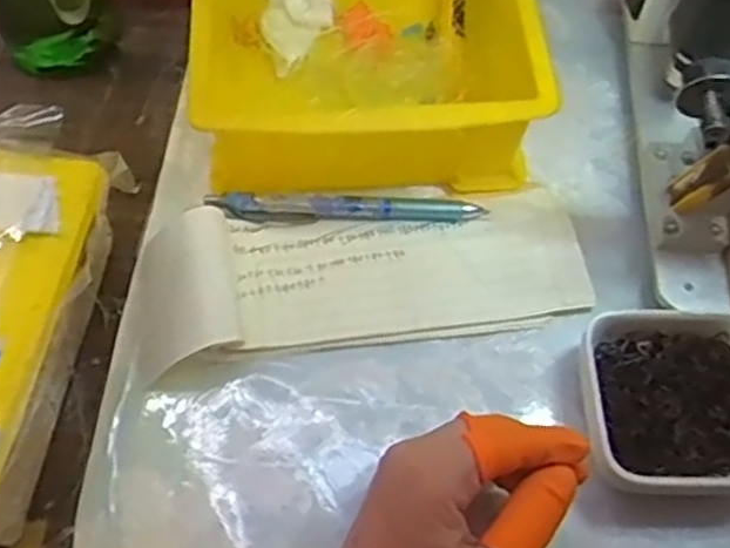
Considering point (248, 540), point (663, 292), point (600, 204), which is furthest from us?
point (600, 204)

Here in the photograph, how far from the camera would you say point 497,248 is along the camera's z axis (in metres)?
0.43

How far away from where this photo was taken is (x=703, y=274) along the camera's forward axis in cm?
40.8

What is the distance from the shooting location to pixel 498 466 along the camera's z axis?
0.31m

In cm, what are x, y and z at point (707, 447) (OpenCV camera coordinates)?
(14.9, 7.5, 37.1)

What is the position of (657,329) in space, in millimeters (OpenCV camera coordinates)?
(135, 25, 390)

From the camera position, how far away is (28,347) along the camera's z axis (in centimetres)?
31.8

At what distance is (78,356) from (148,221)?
0.274ft

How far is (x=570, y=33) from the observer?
510mm

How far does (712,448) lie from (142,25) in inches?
15.69

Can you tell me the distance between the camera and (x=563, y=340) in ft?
1.34

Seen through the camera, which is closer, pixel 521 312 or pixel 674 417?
pixel 674 417

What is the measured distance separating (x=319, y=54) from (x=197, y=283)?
163mm

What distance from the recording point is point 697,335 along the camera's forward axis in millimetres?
395

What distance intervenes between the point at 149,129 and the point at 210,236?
0.10m

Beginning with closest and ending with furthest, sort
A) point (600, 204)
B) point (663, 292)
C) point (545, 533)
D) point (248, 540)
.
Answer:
point (545, 533)
point (248, 540)
point (663, 292)
point (600, 204)

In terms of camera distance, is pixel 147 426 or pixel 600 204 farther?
pixel 600 204

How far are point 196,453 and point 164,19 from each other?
28.1cm

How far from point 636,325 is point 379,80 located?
0.628ft

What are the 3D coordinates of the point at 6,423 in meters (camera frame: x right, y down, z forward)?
(-0.133, 0.055, 0.303)

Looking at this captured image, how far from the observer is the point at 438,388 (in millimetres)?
404

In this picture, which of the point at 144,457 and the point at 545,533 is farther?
the point at 144,457

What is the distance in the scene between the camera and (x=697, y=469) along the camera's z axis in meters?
0.37
